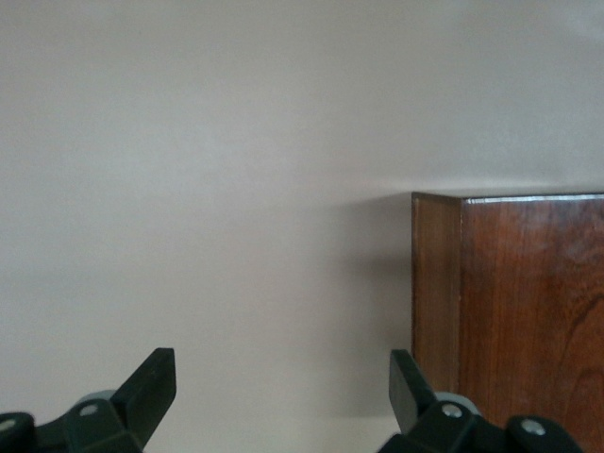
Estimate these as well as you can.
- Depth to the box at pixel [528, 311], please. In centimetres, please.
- about 41.2 cm
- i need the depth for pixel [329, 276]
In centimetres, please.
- about 63.0 cm
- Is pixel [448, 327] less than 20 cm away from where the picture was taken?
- no
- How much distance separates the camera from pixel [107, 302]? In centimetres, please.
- about 65.0 cm
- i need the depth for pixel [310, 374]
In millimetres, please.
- about 656 mm
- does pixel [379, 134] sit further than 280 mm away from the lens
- yes
